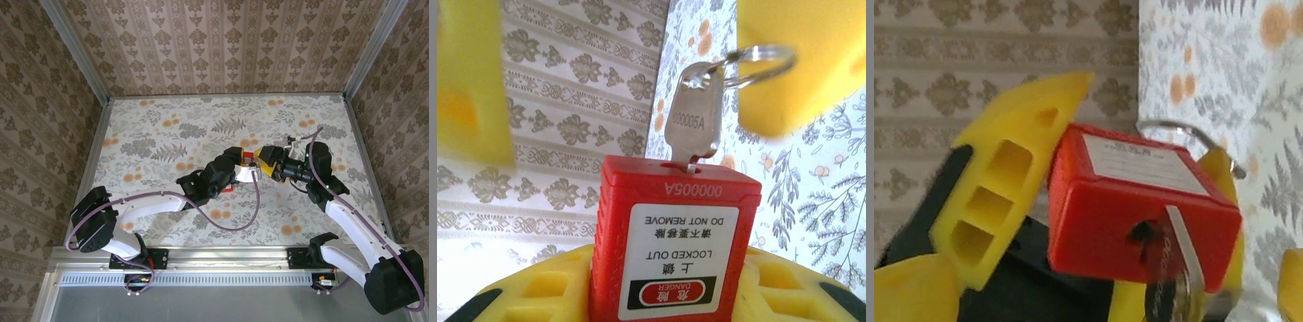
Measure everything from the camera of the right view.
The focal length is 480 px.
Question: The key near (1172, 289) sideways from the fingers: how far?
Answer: Right: 1.0 cm.

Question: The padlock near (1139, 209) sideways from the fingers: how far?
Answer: Right: 0.5 cm.

